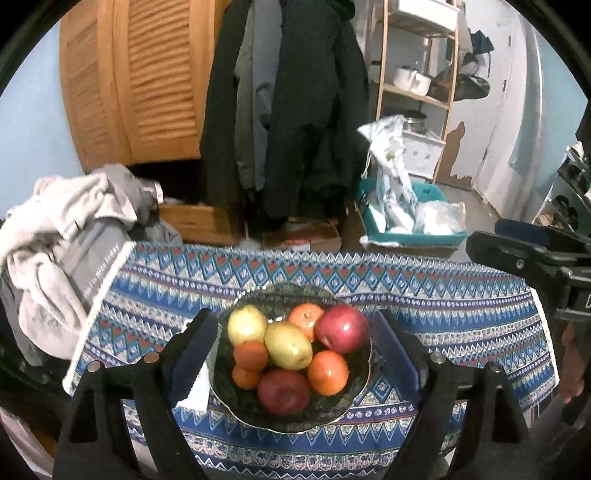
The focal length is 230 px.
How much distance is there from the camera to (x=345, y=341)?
27.8 centimetres

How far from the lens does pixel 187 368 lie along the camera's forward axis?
74 mm

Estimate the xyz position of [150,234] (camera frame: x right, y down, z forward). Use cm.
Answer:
(-54.9, -5.5, 73.9)

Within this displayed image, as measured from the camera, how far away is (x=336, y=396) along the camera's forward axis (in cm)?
28.3

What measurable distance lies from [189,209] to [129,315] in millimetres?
558

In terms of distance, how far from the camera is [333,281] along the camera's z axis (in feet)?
1.421

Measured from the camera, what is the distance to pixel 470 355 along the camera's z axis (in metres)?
0.317

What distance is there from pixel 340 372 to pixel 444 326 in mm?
262

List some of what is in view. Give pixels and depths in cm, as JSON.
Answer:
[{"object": "blue patterned tablecloth", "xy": [443, 318], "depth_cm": 37.9}, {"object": "dark bowl", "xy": [334, 406], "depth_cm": 27.2}, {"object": "wooden shelf", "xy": [436, 103], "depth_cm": 57.2}]

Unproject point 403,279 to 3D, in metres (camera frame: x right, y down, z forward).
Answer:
(0.225, 0.062, 0.427)

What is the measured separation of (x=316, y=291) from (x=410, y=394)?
31.0 cm

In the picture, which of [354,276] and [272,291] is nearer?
[272,291]

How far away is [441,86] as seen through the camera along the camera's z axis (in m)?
0.573

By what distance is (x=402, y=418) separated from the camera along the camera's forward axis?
236 mm

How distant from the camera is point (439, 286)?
0.425m

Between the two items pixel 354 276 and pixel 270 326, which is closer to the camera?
pixel 270 326

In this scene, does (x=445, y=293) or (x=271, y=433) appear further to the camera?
(x=445, y=293)

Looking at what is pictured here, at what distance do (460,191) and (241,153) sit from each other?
1841 millimetres
